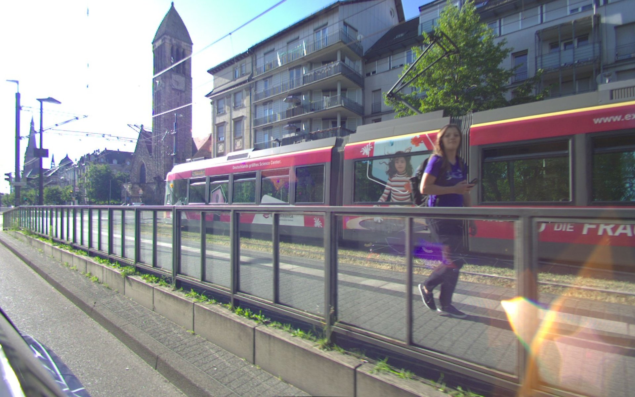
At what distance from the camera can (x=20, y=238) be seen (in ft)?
37.7

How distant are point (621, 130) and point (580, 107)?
0.76 metres

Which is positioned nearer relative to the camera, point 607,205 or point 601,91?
point 607,205

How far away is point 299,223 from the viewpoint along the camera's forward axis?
1057cm

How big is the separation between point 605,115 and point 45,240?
13.0 meters

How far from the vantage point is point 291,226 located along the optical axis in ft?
35.7

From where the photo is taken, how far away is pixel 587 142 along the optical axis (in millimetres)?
7535

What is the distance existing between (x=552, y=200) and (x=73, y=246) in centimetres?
848

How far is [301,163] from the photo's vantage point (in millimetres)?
10638

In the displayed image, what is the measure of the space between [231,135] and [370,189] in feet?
114

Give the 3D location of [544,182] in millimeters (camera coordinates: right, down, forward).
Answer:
(4385, -275, 6244)

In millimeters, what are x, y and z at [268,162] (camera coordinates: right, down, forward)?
(-1556, -1186, 11710)

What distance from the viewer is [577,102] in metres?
6.07

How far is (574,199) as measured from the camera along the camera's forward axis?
1.40 m

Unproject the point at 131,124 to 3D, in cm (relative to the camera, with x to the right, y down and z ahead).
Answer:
(-1320, -516, 2401)

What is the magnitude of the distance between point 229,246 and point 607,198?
9718 mm

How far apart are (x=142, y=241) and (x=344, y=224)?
5430 mm

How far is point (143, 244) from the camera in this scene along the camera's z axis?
25.4ft

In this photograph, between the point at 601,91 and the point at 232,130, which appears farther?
the point at 232,130

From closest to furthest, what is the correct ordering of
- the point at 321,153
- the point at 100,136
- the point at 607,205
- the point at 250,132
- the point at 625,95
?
1. the point at 607,205
2. the point at 625,95
3. the point at 321,153
4. the point at 100,136
5. the point at 250,132

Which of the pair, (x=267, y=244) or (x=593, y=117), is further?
(x=267, y=244)

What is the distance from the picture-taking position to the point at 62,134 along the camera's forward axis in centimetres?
2205

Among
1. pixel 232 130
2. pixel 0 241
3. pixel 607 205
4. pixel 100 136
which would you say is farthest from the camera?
pixel 232 130
